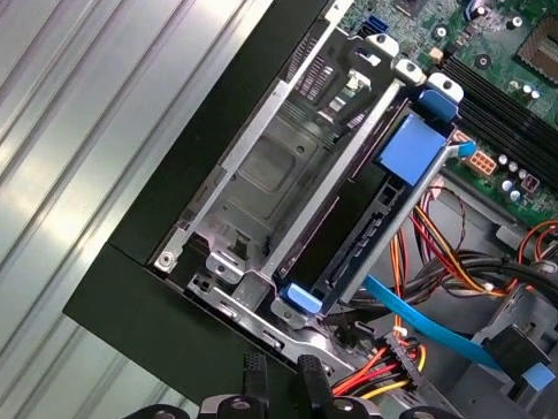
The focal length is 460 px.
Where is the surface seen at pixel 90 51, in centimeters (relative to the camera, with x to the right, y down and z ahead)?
(-14.9, -12.5, 34.8)

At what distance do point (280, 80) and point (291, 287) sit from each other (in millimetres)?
88

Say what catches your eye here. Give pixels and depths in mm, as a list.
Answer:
- disk (361, 244): 211 mm

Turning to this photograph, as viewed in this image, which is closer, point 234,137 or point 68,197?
point 234,137

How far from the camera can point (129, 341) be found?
0.608 ft

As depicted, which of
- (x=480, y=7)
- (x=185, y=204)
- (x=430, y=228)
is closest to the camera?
(x=185, y=204)

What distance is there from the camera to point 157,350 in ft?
0.611

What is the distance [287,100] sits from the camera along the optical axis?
1.158 feet

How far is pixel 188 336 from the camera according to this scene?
18.7 centimetres

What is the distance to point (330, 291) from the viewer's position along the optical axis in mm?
213

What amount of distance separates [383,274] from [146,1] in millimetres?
284

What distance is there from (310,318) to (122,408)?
23.3cm

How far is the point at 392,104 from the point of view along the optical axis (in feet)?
0.689

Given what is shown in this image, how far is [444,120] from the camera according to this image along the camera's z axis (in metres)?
0.205

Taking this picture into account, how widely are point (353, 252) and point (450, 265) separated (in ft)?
0.369

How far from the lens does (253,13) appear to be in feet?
1.167

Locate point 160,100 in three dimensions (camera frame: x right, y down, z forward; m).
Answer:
(-0.094, -0.086, 0.353)

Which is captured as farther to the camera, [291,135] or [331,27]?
[291,135]
